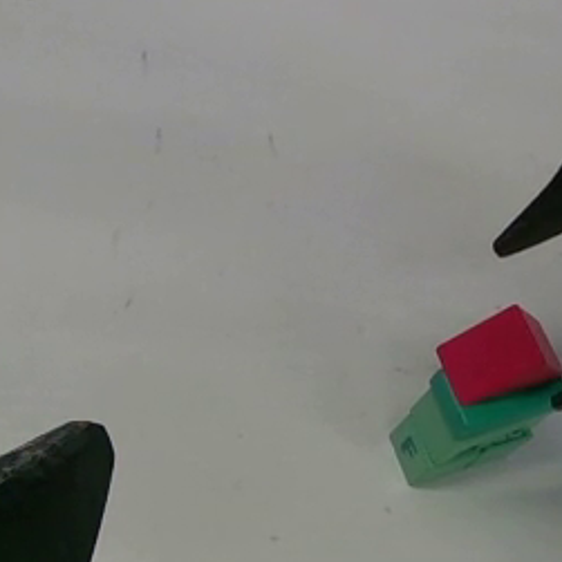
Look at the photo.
Suppose the red block @ (504,354) gets nudged to the left in the picture; would it end up more centred? yes
In the picture, is moving to the small light green notched block @ (446,437) from the centre a move away from or towards the left edge? away from
